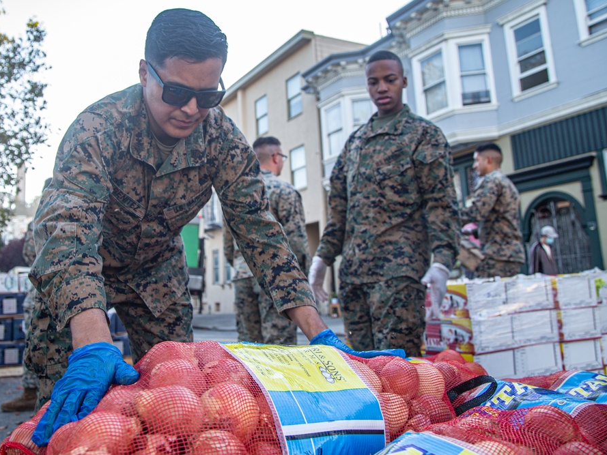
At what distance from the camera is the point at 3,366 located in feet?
24.2

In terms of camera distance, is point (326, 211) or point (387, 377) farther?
point (326, 211)

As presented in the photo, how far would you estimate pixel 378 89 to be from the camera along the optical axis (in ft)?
11.0

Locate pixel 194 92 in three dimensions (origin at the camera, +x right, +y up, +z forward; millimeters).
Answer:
(-435, 538, 1944)

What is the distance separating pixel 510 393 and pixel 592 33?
41.5ft

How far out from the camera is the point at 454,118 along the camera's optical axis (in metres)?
13.4

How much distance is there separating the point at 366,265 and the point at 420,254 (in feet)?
1.16

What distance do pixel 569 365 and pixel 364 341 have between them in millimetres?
2451

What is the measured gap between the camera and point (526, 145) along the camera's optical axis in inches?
496

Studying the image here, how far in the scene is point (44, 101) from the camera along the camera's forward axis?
9.65m

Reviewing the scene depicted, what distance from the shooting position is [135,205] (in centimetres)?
219

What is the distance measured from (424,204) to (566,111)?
34.1ft

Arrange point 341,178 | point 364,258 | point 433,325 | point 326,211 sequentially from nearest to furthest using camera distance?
point 364,258, point 341,178, point 433,325, point 326,211

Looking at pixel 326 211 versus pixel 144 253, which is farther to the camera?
pixel 326 211

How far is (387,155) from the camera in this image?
3.21 metres

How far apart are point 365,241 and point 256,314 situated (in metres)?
1.99

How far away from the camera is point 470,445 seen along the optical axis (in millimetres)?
1076

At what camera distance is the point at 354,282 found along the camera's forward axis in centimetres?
318

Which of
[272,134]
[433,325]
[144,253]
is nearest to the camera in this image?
[144,253]

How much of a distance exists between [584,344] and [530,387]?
3.61m

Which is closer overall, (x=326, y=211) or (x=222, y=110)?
(x=222, y=110)

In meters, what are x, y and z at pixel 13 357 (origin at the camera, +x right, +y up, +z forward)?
(-4.41, -1.98, 7.38)

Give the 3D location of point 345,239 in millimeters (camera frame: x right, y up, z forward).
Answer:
(301, -82, 3497)
